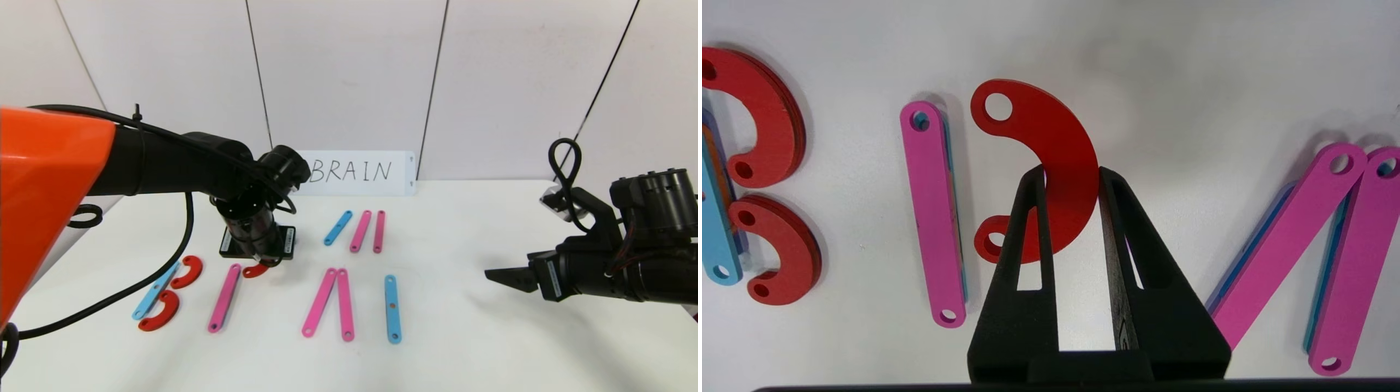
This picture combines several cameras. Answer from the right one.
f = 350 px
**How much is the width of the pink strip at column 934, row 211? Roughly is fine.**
2cm

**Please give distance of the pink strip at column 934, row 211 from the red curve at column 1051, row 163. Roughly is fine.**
8cm

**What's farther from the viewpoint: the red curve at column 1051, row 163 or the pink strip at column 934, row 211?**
the pink strip

